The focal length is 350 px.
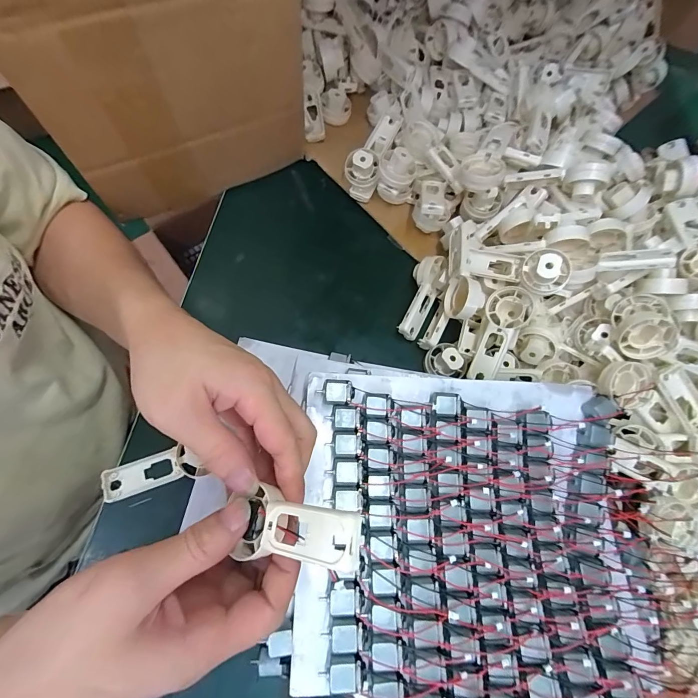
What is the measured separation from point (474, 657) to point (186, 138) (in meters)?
0.454

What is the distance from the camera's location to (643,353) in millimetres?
308

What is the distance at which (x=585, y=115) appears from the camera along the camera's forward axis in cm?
43.3

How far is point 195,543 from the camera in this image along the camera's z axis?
0.580 feet

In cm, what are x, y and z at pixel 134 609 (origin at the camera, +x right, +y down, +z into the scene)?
(-9.4, 11.4, 15.5)

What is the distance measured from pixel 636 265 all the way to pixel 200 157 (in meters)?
0.411

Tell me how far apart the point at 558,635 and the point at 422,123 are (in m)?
0.473

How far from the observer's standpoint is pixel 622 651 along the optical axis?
0.751 ft

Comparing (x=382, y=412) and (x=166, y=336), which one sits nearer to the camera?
(x=166, y=336)

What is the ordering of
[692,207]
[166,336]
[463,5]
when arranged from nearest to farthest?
[166,336], [692,207], [463,5]

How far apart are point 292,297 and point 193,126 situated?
0.170 m

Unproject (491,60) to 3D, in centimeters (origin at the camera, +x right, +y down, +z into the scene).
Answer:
(20.1, -40.5, 49.8)

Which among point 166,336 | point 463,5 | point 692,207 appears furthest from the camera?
point 463,5

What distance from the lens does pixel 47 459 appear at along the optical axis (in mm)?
265

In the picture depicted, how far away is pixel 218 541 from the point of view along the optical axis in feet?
0.592

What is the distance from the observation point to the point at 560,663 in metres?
0.227

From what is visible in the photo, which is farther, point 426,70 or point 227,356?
point 426,70

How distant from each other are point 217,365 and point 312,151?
333 millimetres

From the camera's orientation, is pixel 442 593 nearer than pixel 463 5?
Yes

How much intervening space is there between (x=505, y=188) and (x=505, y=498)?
1.021ft

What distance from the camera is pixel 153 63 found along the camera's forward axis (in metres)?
0.256

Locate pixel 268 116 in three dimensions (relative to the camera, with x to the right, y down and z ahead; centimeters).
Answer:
(-7.7, -22.2, 33.9)

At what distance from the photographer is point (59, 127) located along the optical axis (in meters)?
0.264
